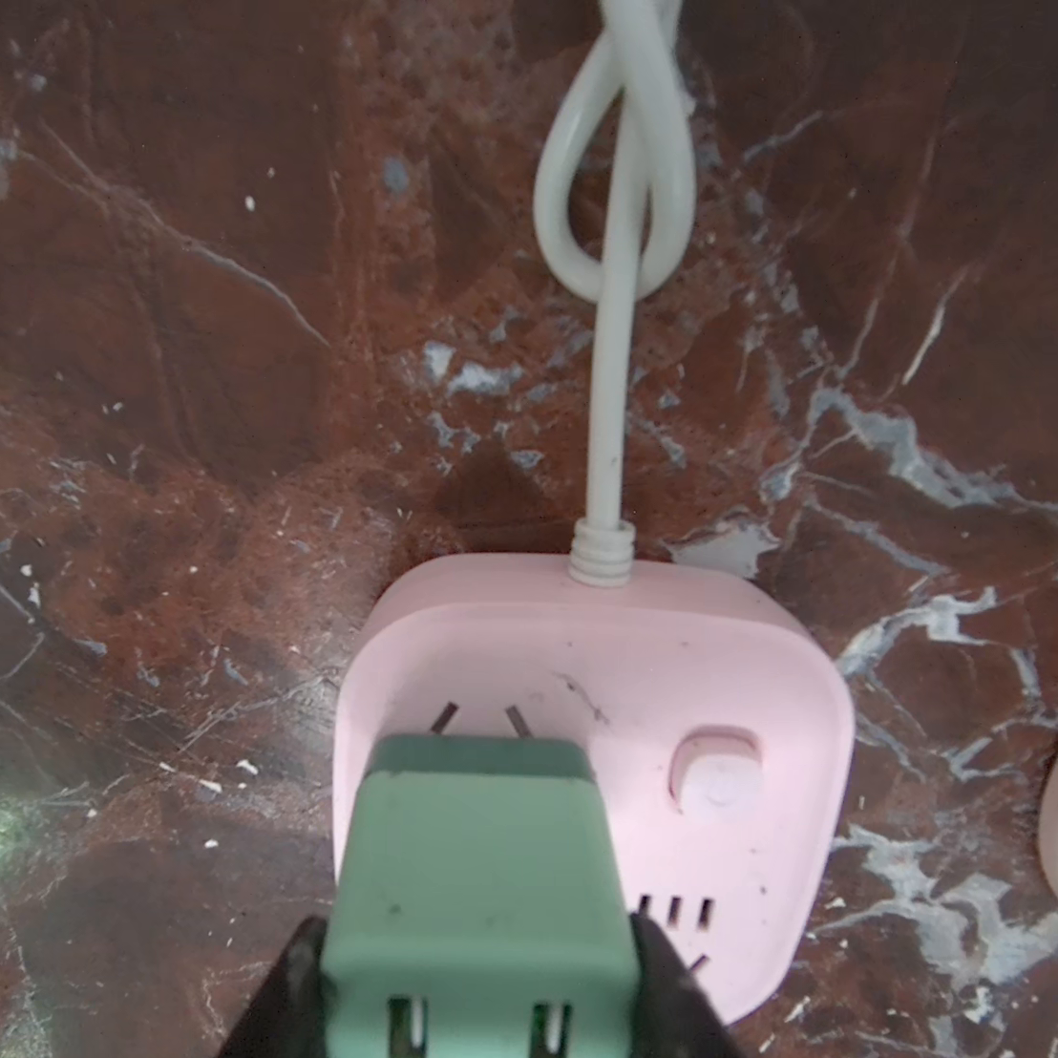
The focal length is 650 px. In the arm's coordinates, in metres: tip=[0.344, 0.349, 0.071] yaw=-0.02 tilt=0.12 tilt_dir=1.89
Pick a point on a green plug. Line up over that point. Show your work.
Green plug: pixel (476, 961)
Where the gripper would land: (462, 947)
Gap right in the image ≈ 0.003 m
Gap up in the image ≈ 0.010 m, after correcting for the viewing angle (in raw pixels, the point is below the landing spot)
Image right, in the arm's axes = (cos(yaw), sin(yaw)) = (cos(-0.02), sin(-0.02)) = (1.000, -0.020)
Image up, in the arm's axes = (-sin(yaw), cos(yaw)) = (0.020, 1.000)
Move = gap right · image right + gap up · image up = 0.003 · (1.000, -0.020) + 0.010 · (0.020, 1.000) = (0.003, 0.010) m
Goal = tip + move = (0.344, 0.349) + (0.003, 0.010) = (0.347, 0.359) m
Length of the move = √(0.003² + 0.010²) = 0.010 m
Lined up before moving (within 0.02 m)? 0.010 < 0.02, so yes
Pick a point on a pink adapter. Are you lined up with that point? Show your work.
Pink adapter: pixel (667, 670)
Where the gripper would land: (462, 947)
Gap right in the image ≈ 0.035 m
Gap up in the image ≈ 0.026 m
Image right, in the arm's axes = (cos(yaw), sin(yaw)) = (cos(-0.02), sin(-0.02)) = (1.000, -0.020)
Image up, in the arm's axes = (-sin(yaw), cos(yaw)) = (0.020, 1.000)
Move = gap right · image right + gap up · image up = 0.035 · (1.000, -0.020) + 0.026 · (0.020, 1.000) = (0.036, 0.025) m
Goal = tip + move = (0.344, 0.349) + (0.036, 0.025) = (0.380, 0.374) m
Length of the move = √(0.036² + 0.025²) = 0.044 m
Lined up (within 0.02 m)? 0.044 ≥ 0.02, so no
